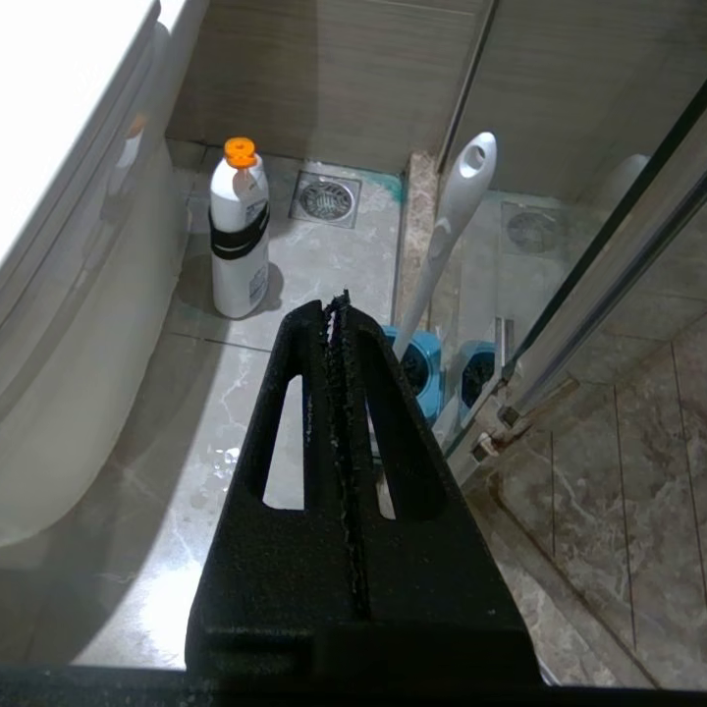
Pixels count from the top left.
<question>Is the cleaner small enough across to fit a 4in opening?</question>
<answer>yep</answer>
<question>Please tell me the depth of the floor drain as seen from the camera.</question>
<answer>38.0in</answer>
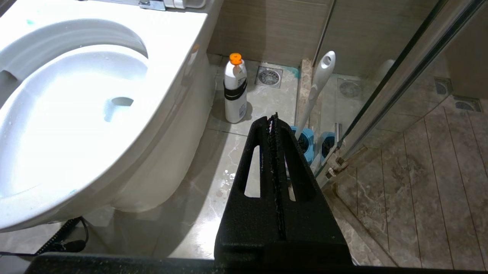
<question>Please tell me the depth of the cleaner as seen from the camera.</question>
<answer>27.6in</answer>
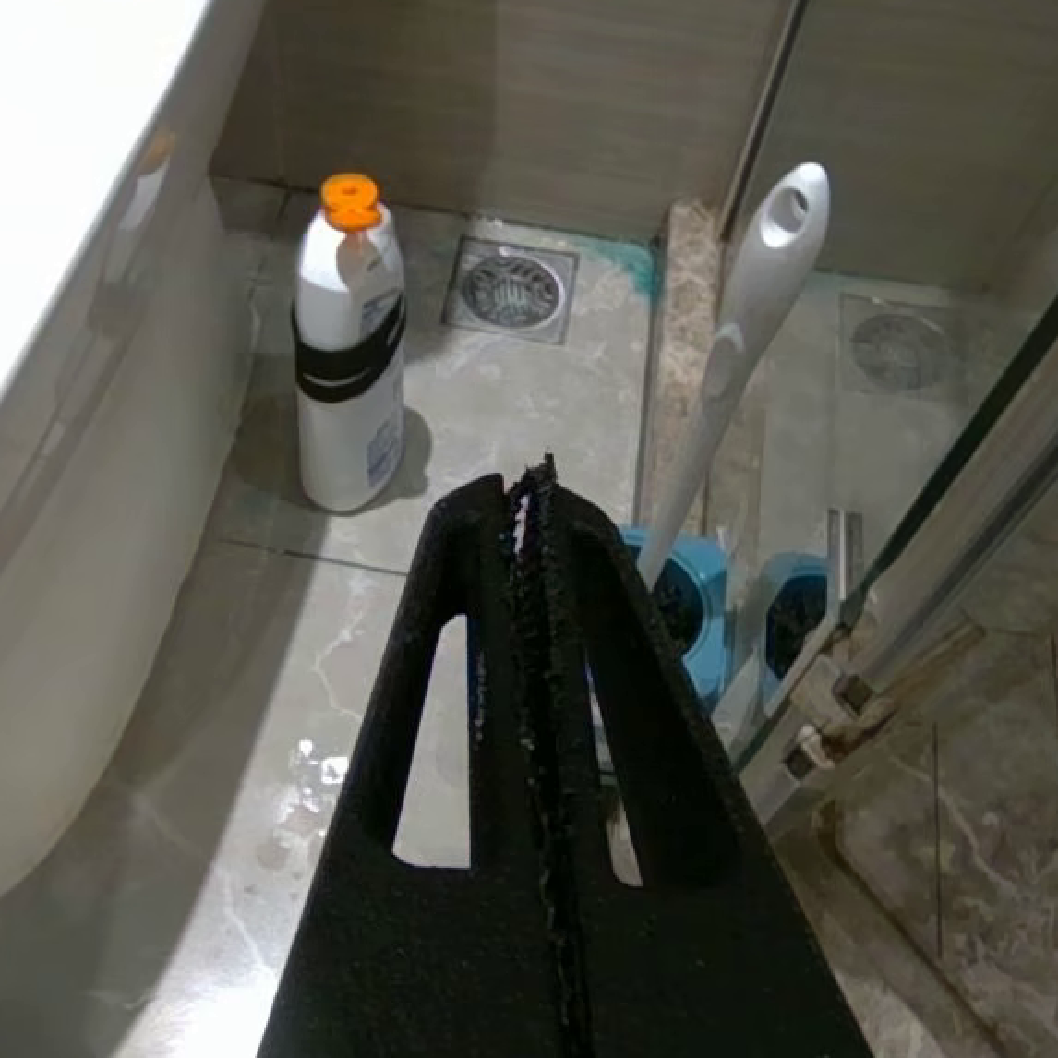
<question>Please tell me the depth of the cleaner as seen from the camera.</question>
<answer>27.8in</answer>
